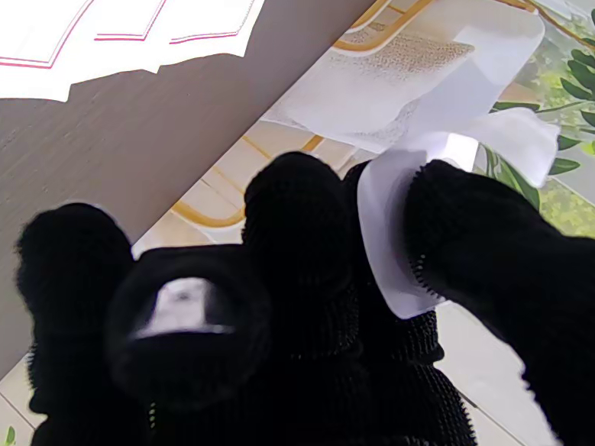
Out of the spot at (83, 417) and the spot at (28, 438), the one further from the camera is the spot at (28, 438).
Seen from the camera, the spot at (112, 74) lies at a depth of 0.220 m.
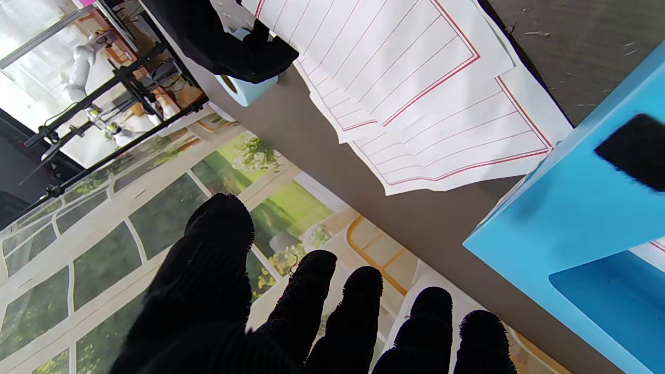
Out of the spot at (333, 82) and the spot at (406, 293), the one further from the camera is the spot at (406, 293).
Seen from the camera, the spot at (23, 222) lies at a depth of 0.886 m.
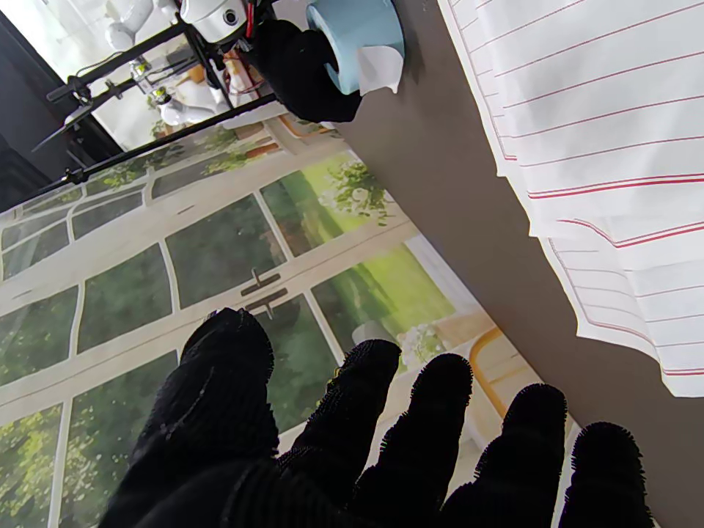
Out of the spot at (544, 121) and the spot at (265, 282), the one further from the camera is the spot at (265, 282).
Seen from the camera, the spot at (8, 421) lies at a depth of 0.591 m.
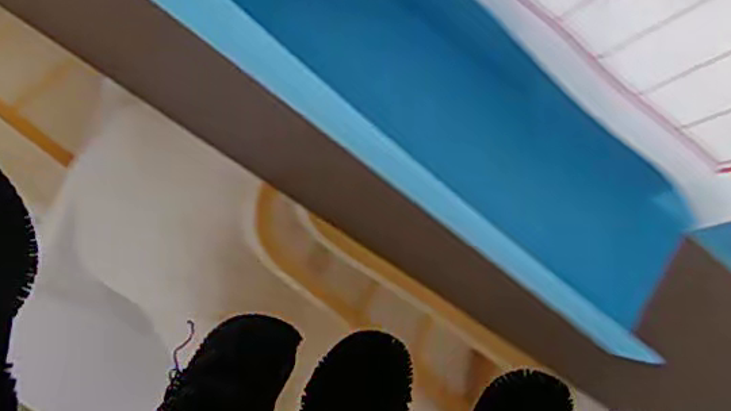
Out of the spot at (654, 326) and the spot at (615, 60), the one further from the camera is the spot at (654, 326).
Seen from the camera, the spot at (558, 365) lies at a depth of 0.511 m.
